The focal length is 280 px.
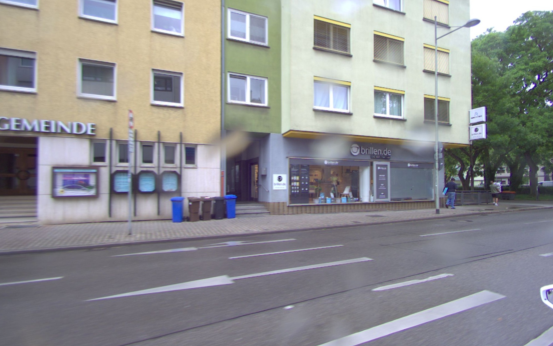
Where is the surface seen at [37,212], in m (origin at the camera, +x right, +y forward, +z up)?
(-8.48, 10.15, -1.36)

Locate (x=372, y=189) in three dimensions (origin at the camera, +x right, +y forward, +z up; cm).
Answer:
(537, 1592, -87)

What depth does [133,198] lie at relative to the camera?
1119 centimetres

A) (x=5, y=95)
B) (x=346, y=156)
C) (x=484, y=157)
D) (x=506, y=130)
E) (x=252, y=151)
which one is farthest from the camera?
(x=484, y=157)

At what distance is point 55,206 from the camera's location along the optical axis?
34.0 ft

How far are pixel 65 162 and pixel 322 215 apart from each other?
10.4m

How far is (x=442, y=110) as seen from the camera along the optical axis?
56.9 ft

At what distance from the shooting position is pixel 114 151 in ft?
37.3

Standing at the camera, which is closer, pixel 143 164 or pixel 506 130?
pixel 143 164

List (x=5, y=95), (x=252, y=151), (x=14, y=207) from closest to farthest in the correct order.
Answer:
1. (x=5, y=95)
2. (x=14, y=207)
3. (x=252, y=151)

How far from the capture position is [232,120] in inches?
511

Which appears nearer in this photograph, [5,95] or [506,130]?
[5,95]

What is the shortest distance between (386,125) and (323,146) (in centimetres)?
358

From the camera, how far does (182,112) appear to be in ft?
39.8

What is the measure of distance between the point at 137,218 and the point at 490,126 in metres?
23.1

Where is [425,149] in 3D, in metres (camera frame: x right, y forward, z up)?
(9.26, 17.63, 1.41)

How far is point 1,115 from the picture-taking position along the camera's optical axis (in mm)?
9735

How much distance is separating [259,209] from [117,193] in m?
5.90

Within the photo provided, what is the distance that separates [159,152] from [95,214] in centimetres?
324

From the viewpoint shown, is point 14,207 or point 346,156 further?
point 346,156

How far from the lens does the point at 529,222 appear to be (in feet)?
34.8

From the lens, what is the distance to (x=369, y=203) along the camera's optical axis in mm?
15930

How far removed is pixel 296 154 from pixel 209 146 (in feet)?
14.1
